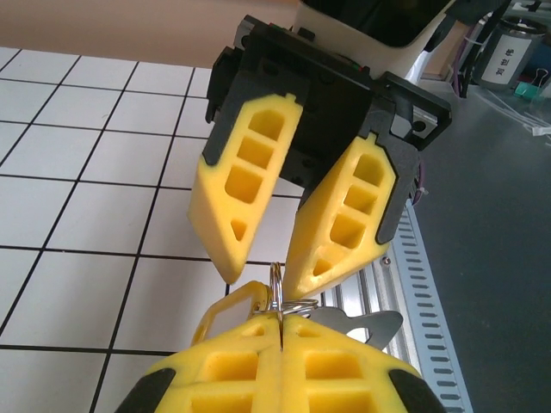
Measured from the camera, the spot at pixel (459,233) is 43.1 cm away.
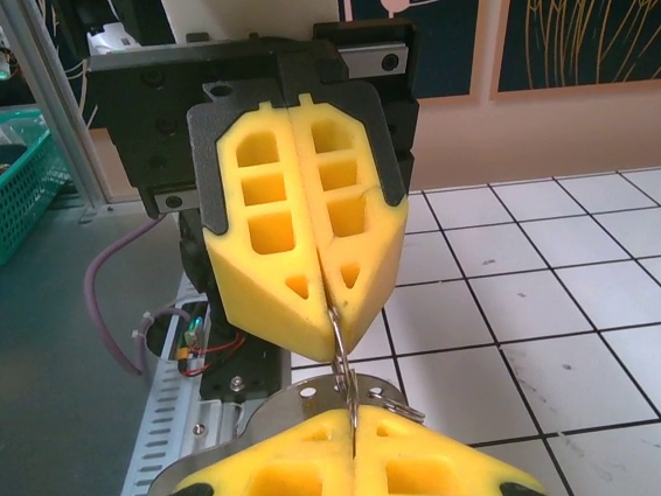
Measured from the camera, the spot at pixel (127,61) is 12.8 cm away.
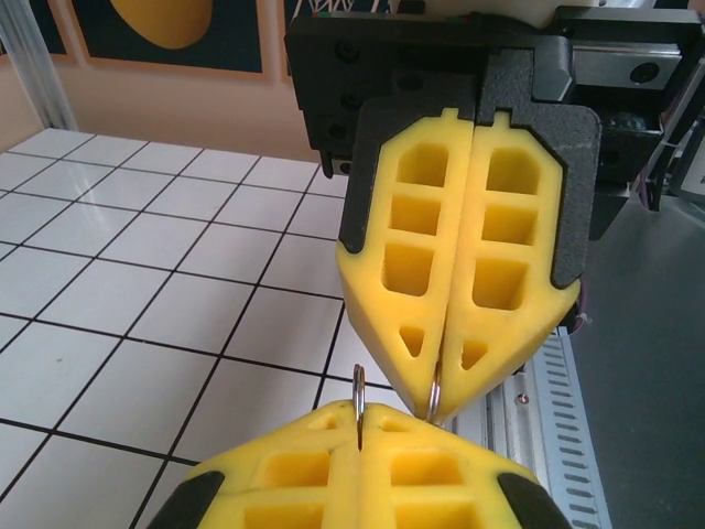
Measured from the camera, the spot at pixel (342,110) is 12.6 cm away.
